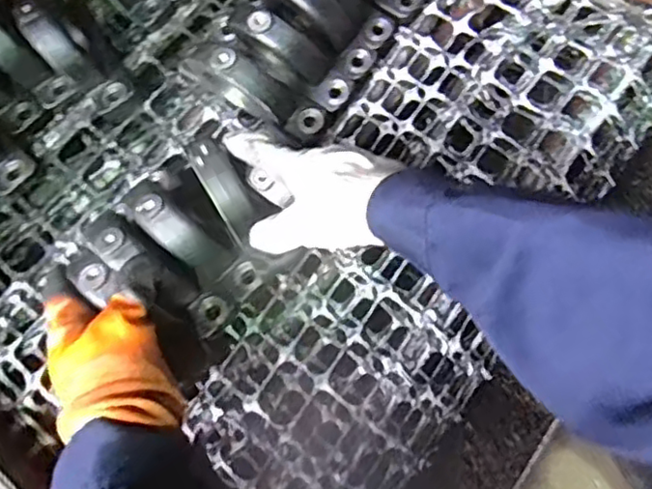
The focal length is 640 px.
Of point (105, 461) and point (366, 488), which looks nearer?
point (105, 461)

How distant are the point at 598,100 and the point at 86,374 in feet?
1.516

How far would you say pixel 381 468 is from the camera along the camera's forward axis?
552 millimetres

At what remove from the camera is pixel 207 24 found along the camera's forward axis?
0.678 metres

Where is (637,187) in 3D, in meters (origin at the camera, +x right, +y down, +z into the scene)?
(0.344, -0.060, 0.653)

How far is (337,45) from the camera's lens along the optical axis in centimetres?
60.2

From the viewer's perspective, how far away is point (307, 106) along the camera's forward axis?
61.9 centimetres

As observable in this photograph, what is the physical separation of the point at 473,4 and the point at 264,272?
337 millimetres

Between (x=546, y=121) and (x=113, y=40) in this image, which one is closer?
(x=546, y=121)

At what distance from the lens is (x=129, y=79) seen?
66.0 centimetres

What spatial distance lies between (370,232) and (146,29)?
1.277 feet

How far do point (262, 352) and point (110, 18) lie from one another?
398mm

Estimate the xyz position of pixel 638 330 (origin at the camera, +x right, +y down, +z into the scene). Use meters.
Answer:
(0.160, 0.045, 0.310)

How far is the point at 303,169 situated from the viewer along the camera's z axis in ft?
1.515

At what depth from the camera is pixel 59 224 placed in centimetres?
64.2

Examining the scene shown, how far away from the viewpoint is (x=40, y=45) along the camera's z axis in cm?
60.5

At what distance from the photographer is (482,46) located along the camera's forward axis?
1.954 ft

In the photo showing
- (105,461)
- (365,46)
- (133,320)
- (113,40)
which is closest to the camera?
(105,461)

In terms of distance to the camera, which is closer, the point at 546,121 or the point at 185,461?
the point at 185,461

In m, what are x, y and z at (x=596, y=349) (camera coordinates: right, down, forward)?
(0.143, 0.056, 0.327)

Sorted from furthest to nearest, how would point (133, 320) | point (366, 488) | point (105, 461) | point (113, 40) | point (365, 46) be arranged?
1. point (113, 40)
2. point (365, 46)
3. point (366, 488)
4. point (133, 320)
5. point (105, 461)

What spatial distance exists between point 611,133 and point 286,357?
359 mm
